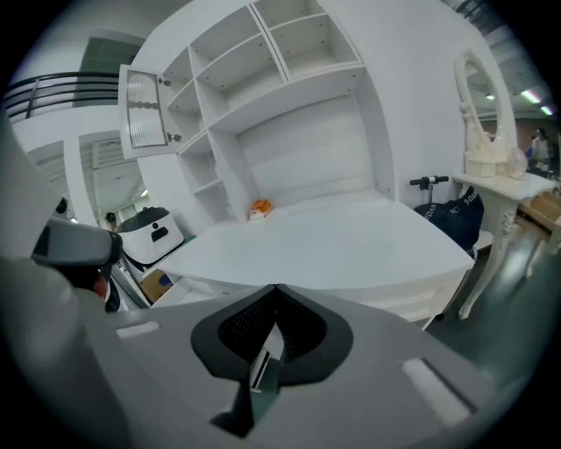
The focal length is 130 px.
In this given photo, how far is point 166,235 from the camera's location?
965mm

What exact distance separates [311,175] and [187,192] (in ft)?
3.474

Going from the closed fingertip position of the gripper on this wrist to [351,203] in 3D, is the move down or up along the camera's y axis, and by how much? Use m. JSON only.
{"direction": "up", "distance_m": 0.129}

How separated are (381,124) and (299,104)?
1.283 feet

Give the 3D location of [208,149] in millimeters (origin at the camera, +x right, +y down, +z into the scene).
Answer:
(-452, -467, 723)

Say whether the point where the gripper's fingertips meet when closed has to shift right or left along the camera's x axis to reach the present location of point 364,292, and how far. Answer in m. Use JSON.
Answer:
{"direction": "right", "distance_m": 0.146}

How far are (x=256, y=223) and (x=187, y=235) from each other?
1.150 metres

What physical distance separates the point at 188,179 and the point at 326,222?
0.760 meters

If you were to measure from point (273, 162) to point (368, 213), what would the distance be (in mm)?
555

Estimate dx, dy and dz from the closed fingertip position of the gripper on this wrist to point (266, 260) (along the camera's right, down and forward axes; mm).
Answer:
(-27, 41, 221)

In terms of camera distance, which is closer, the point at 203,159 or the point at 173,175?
the point at 203,159

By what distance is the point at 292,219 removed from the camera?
0.527m

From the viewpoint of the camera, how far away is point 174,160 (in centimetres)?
94.1

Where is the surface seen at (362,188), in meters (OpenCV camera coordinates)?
(0.422, -0.173, 0.601)

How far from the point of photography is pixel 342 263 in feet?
0.786

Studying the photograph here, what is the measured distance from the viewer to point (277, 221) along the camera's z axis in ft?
1.842

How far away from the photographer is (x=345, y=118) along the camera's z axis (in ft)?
1.661

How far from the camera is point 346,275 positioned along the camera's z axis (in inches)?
8.23

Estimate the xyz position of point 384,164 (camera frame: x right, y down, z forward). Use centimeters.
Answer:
(41.6, -23.2, 42.1)

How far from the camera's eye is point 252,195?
78.0 centimetres

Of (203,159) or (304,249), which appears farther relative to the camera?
(203,159)

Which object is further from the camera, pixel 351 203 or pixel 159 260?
pixel 159 260

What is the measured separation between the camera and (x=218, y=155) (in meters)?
0.552

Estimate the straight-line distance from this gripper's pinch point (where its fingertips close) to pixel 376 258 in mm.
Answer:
223

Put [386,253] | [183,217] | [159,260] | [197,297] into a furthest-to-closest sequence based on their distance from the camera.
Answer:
[183,217] > [159,260] > [197,297] > [386,253]

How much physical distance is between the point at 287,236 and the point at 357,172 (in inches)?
19.72

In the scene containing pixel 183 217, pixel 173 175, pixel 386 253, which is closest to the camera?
pixel 386 253
